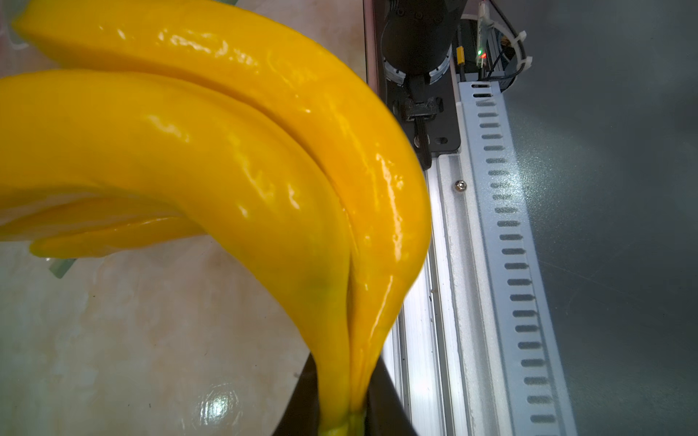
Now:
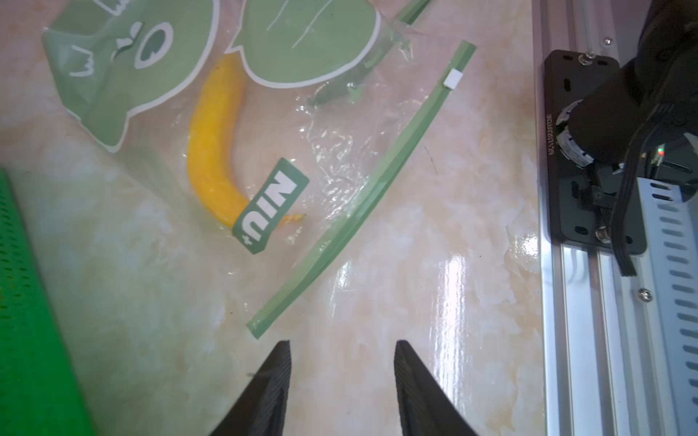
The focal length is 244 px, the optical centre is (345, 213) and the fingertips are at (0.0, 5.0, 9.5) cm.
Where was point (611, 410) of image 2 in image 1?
[439, 311]
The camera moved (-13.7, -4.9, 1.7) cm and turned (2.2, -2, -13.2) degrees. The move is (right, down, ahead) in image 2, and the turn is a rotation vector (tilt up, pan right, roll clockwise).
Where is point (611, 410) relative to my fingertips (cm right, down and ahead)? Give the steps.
In image 1: (439, 311)
Lens distortion: small
With the camera's turn undone = (439, 311) rotated by (-2.2, 2, 13.2) degrees = (424, 344)
Shift in x = 424 - 611 = -187 px
Pixels from centre = 424 - 345 = 79 px
Depth = (focal length * move right - pixels from centre * move ahead) / shift = (244 * (-13.7) - 79 * 1.7) / (-187) = (-3342.8 - 134.3) / (-187) = -3477.1 / (-187) = 18.6 cm
Right of the camera ~ 20.3 cm
Down from the camera ~ 14.0 cm
From the fingertips = (right, down, depth) - fingertips = (20.3, 14.0, 18.6) - (0.0, 5.0, 9.5) = (20.3, 9.0, 9.1) cm
If I closed now, would that point be between the fingertips? no
